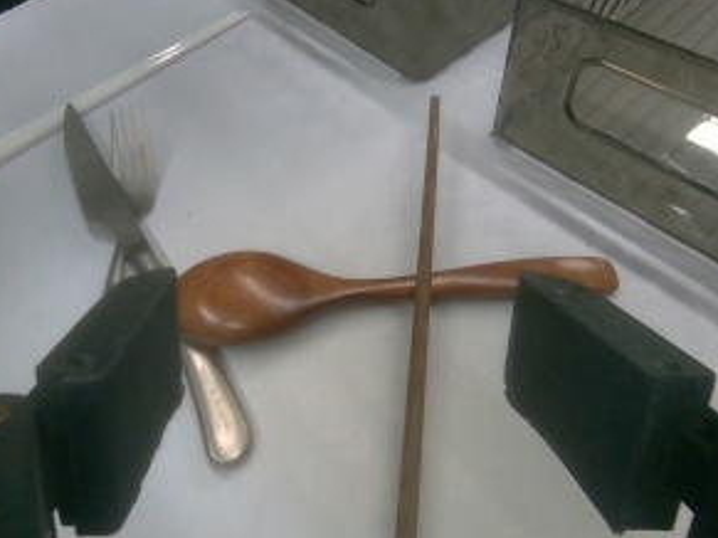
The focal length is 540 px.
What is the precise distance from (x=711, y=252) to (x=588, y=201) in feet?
0.162

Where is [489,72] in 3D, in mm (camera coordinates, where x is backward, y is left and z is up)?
(-295, -69, 105)

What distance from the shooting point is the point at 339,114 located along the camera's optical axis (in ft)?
0.941

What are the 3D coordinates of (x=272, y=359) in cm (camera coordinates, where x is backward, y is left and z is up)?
(-21.7, 3.6, -3.7)

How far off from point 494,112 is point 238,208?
13.8 centimetres

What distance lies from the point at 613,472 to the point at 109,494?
68 mm

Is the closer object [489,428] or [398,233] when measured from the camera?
[489,428]

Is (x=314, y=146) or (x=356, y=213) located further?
(x=314, y=146)

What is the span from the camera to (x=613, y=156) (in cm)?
22.7

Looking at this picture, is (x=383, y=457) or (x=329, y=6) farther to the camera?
(x=329, y=6)

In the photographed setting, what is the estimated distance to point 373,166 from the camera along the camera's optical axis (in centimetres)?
26.7

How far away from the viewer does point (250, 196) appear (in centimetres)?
26.2

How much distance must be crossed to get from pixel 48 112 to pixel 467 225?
255mm

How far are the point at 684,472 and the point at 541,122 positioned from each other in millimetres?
194

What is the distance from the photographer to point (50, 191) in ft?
0.893

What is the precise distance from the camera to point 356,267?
0.779ft

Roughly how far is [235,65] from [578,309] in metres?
0.282

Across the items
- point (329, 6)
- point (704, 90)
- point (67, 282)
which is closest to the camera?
point (704, 90)

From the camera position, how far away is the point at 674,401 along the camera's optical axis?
7.2 centimetres

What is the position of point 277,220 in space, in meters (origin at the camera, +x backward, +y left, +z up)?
(-0.253, 0.039, 0.023)

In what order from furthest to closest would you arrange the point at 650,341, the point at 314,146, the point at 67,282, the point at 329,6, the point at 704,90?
the point at 329,6 > the point at 314,146 > the point at 67,282 > the point at 704,90 > the point at 650,341

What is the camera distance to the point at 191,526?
0.185 meters

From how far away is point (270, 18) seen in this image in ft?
1.101
